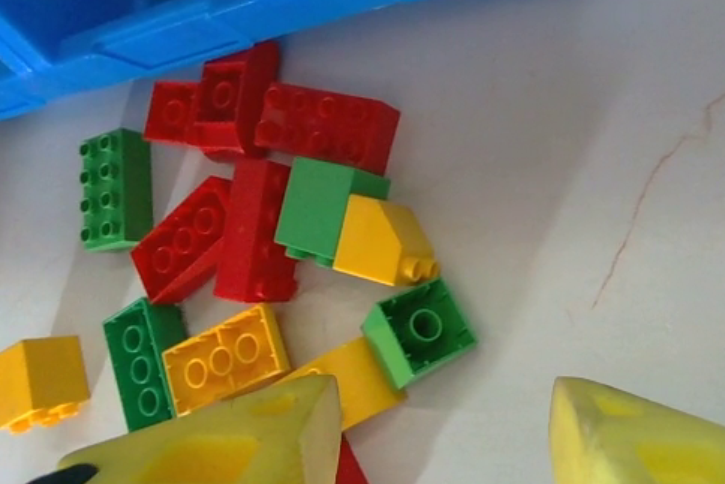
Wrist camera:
Q: Suppose the image is cut in two down the middle and only the left piece is saved. Is the yellow lego seen at [36, 376] in the saved piece?
1. yes
2. no
A: 1. yes
Q: Sweeping your gaze from the left side of the picture, which of the yellow lego seen at [36, 376] or the green lego seen at [418, 328] would you notice later?
1. the green lego
2. the yellow lego
A: 1. the green lego
Q: To drag a selection box from the center of the green lego seen at [418, 328] to the center of the small green brick seen at [322, 186] in top-origin pixel coordinates, would the y displacement be positive or negative?
1. positive
2. negative
A: 2. negative
